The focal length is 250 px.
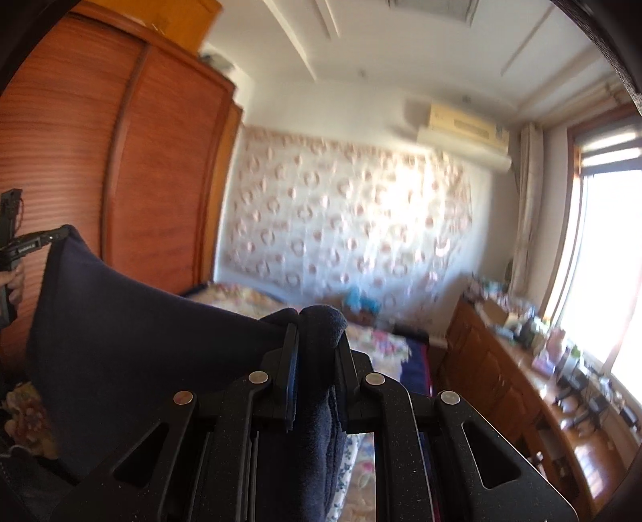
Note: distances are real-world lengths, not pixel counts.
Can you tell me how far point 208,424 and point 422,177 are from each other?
7.305ft

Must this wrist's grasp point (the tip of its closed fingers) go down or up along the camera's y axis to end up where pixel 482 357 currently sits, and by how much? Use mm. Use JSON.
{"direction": "down", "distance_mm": 577}

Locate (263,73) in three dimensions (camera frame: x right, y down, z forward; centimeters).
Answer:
(-51.9, -194.2, 190.6)

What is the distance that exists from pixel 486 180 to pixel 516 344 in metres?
1.444

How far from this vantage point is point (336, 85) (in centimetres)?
194.5

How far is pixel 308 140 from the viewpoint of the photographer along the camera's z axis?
6.870 ft

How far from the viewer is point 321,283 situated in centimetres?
231.8

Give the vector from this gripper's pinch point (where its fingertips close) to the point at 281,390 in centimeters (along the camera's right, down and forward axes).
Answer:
(-1.1, 0.2, -5.9)

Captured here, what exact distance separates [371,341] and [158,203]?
4.690 feet

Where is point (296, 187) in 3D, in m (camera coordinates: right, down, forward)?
(-0.166, -0.721, 2.202)

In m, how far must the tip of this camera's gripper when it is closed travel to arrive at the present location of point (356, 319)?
1.966

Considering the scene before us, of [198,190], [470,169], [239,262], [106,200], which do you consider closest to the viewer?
[106,200]

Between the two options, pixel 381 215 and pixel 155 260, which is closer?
pixel 155 260

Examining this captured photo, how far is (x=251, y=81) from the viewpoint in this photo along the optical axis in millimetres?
2058

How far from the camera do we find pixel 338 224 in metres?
2.177

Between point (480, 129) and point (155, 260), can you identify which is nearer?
point (155, 260)

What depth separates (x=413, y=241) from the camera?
79.26 inches

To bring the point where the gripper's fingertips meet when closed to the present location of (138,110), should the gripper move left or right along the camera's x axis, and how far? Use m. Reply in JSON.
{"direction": "left", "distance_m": 0.772}

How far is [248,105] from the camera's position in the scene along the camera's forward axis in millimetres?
2186

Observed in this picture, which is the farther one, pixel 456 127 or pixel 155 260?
pixel 456 127

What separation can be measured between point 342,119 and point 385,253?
130.5cm

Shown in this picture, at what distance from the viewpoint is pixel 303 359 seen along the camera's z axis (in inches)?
3.87

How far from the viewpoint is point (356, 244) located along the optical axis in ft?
7.120

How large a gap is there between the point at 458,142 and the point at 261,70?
6.373 feet

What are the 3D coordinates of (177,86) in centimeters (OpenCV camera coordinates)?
(-68.3, -89.7, 84.7)

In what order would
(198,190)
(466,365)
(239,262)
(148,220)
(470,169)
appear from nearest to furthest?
(148,220) < (198,190) < (466,365) < (470,169) < (239,262)

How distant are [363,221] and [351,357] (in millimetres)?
2108
